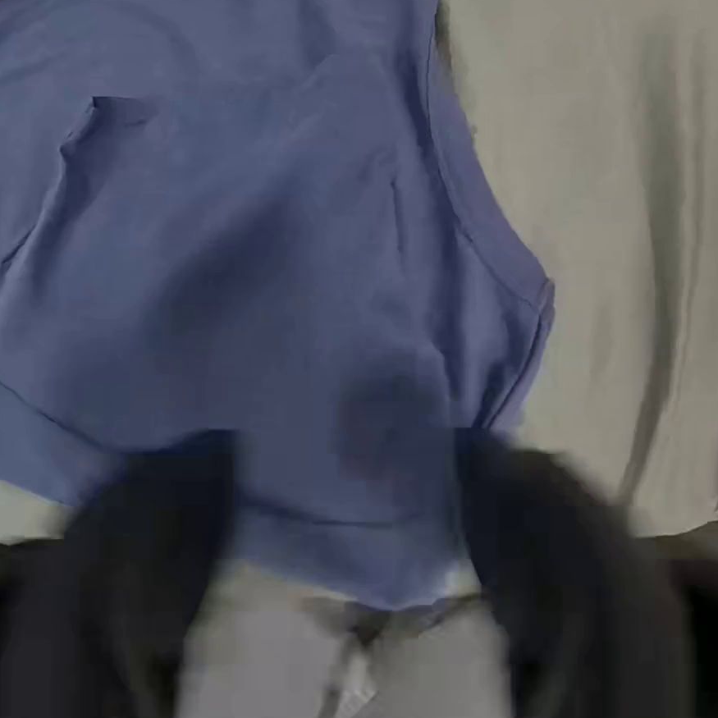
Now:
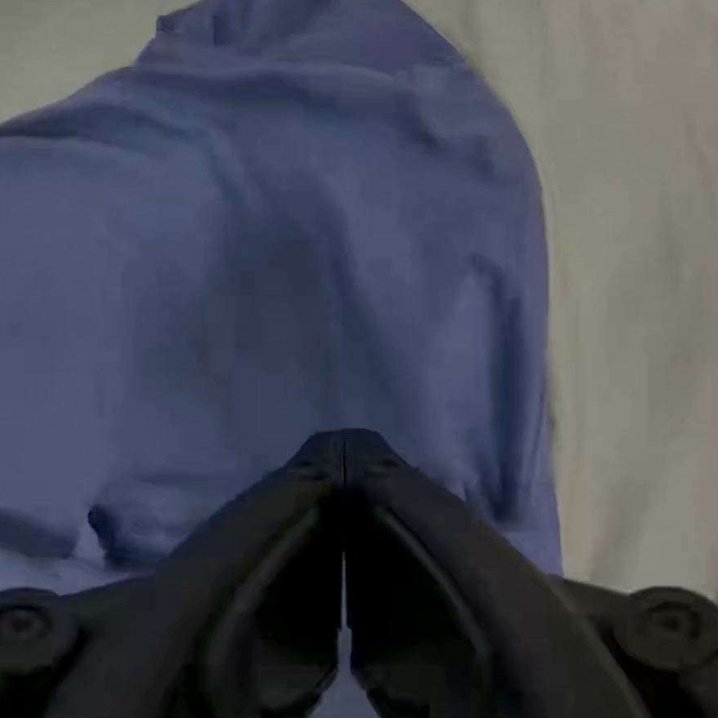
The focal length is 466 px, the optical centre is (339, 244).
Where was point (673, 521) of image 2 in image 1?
[604, 228]
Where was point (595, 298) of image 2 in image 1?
[511, 74]
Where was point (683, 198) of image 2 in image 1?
[587, 27]
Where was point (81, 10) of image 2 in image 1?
out of view
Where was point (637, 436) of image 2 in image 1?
[557, 161]
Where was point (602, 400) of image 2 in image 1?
[522, 134]
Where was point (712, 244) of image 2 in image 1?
[612, 54]
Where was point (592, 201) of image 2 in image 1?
[508, 23]
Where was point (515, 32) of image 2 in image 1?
out of view
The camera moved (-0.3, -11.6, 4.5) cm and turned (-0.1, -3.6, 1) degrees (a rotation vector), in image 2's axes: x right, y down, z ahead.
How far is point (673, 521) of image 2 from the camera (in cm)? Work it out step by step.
In image 1: (604, 228)
Lens distortion: too large to triangulate
Estimated depth: about 12.9 cm
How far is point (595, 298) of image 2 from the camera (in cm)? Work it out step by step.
In image 1: (511, 74)
Lens distortion: too large to triangulate
Estimated depth: about 17.8 cm
